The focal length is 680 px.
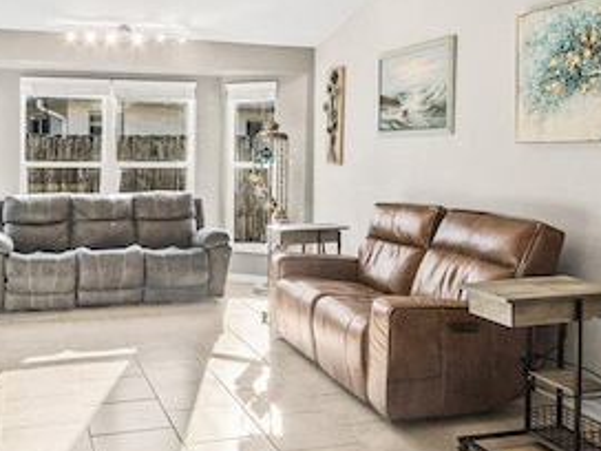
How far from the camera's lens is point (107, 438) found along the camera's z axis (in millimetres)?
3113

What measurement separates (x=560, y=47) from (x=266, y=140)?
144 inches

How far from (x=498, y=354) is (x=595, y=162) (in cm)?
108

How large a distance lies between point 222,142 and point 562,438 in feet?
16.0

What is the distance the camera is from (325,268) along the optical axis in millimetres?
4861

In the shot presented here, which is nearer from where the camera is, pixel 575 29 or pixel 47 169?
pixel 575 29

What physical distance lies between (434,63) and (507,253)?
176cm

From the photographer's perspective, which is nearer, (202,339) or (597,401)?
(597,401)

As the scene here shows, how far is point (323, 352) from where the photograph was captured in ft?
13.0

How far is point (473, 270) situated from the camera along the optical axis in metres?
3.76

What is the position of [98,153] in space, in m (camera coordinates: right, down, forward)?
(-2.14, -0.76, 6.97)

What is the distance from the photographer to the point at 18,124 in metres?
6.55

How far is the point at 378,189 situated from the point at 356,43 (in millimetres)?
1329

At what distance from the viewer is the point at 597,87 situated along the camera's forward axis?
348 cm

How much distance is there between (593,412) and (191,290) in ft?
10.9

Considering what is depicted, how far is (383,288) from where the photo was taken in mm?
4579

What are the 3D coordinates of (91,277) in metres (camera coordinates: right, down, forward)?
(-1.76, 0.43, 5.60)

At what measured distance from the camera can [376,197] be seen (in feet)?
18.7

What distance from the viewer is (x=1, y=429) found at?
3156 mm

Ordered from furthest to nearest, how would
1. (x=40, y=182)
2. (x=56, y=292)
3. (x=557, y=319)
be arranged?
(x=40, y=182) → (x=56, y=292) → (x=557, y=319)

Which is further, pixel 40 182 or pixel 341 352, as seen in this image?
pixel 40 182

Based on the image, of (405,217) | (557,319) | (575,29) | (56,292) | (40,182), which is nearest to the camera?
(557,319)

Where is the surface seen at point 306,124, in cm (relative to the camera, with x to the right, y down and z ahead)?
(4, -104, 696)
